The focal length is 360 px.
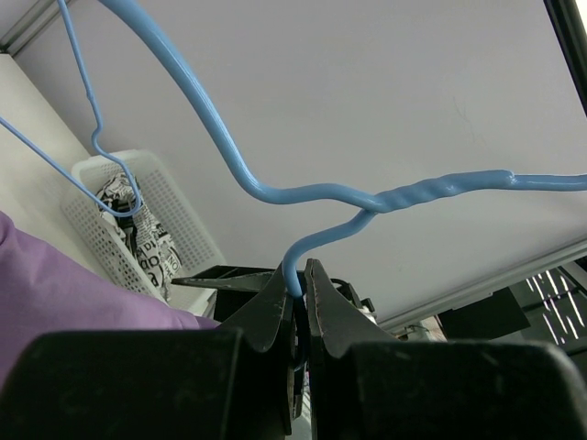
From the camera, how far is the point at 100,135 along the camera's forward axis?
2.762 ft

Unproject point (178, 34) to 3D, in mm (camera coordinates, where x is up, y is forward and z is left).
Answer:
(383, 730, 246)

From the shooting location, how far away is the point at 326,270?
3.005 feet

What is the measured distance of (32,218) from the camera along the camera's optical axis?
61.8 centimetres

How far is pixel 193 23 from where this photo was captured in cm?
71.7

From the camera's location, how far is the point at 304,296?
0.338ft

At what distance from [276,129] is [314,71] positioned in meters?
0.142

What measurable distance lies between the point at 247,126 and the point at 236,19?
0.209 m

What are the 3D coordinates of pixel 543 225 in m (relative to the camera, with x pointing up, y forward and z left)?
(-0.012, 0.807, -0.558)

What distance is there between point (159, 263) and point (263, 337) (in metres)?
0.658

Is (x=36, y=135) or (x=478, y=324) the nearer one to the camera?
(x=36, y=135)

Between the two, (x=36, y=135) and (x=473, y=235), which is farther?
(x=473, y=235)

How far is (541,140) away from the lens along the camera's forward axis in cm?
72.2

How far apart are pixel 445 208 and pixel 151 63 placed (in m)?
0.721

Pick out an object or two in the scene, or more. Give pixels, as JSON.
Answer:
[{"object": "wire", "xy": [367, 203]}]

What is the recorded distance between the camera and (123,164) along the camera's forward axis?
0.737 m

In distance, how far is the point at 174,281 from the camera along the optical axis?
1.052 ft

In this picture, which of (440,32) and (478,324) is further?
(478,324)
